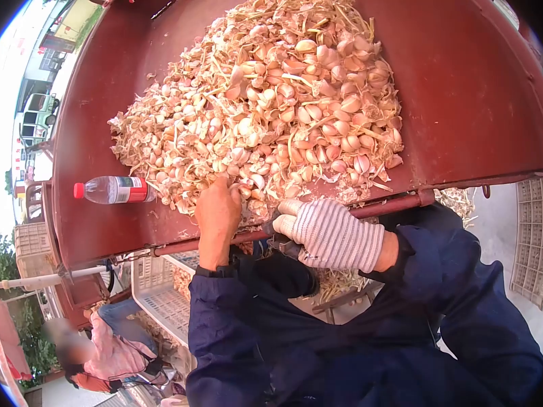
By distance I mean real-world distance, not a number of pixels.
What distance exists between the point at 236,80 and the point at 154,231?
1.396 feet

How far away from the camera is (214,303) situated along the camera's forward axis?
0.250 m

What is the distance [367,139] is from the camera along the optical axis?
276 millimetres

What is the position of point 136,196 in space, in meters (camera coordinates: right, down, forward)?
(-0.322, -0.020, 0.424)

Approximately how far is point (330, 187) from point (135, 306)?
1.250 meters

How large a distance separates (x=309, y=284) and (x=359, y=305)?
0.740 ft

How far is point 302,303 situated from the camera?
75.2 cm

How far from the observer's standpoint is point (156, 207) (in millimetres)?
488

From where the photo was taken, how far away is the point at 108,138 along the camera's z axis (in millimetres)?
419

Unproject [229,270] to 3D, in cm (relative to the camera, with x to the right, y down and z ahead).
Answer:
(-6.0, 9.7, 28.8)

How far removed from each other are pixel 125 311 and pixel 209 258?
3.583 feet

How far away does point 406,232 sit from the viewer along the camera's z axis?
20.8cm

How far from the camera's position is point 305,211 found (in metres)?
0.230

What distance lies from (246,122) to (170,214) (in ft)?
0.983

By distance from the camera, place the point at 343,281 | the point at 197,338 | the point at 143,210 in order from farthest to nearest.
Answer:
the point at 343,281 > the point at 143,210 > the point at 197,338

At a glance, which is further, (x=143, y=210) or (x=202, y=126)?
(x=143, y=210)

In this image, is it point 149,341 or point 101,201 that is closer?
point 101,201

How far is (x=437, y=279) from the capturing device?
17.7 cm

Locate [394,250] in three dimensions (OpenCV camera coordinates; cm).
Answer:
(14.4, 5.4, 21.0)

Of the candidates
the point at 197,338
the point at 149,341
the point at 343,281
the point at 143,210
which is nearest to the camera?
the point at 197,338

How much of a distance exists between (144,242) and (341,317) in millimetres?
727

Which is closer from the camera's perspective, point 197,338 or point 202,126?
point 197,338

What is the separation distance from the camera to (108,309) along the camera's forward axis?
0.767 meters
